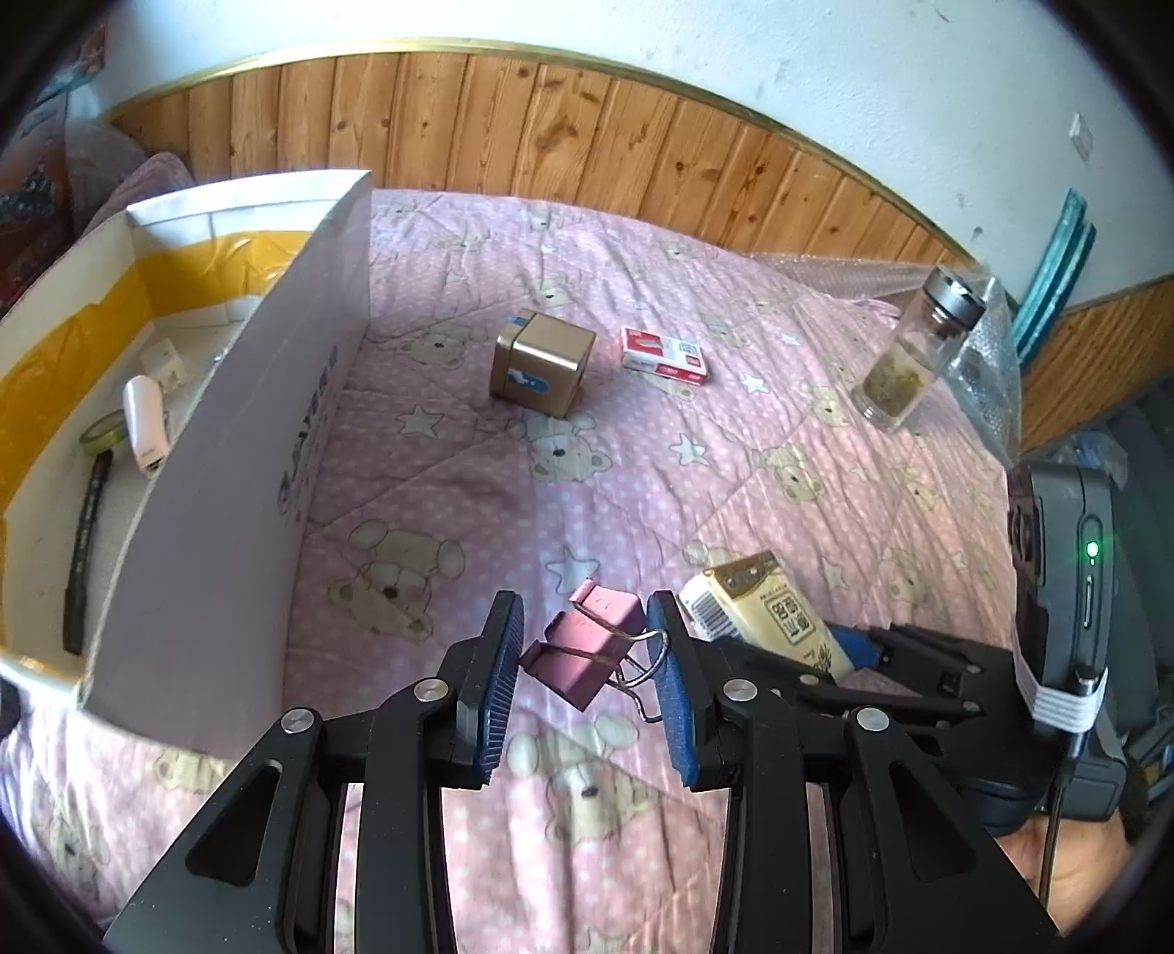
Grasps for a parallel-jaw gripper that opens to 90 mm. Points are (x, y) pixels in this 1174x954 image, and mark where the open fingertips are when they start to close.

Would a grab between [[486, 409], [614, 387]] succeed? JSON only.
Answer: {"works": false, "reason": "slips"}

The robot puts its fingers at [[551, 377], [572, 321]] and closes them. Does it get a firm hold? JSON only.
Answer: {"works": false, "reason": "finger_hits_object"}

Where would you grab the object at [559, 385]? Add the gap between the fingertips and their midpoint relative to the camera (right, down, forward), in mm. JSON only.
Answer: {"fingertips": [[481, 366], [586, 407]], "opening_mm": 73, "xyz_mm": [-30, -63, 277]}

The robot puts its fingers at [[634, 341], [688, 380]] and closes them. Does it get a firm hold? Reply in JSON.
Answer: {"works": false, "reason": "too_narrow"}

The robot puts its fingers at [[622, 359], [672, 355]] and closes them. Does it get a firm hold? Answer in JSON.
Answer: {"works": false, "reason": "too_narrow"}

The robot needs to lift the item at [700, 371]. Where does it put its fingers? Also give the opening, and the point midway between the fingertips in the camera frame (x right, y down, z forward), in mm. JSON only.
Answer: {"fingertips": [[612, 353], [710, 380]], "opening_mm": 83, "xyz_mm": [64, -95, 345]}

